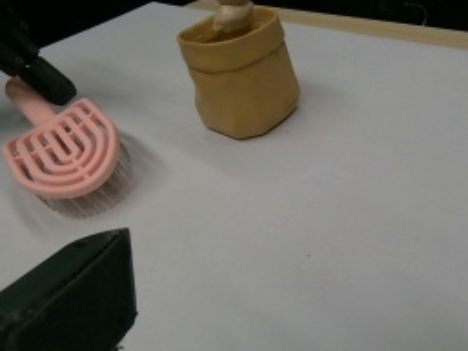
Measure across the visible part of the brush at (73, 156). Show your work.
Physical size: about 8.7 cm
Edge pixels: (16, 138), (132, 175)
Apparent size = sqrt((132 - 16)^2 + (175 - 138)^2) = 122 px
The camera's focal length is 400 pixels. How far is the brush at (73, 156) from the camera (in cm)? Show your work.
Distance from the camera = focal length * physical size / apparent size = 400 * 8.7 / 122 = 28.5 cm
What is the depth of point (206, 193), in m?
0.27
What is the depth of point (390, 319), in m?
0.18
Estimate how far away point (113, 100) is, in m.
0.40
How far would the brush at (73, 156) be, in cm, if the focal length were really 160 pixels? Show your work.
Distance from the camera = focal length * physical size / apparent size = 160 * 8.7 / 122 = 11.4 cm
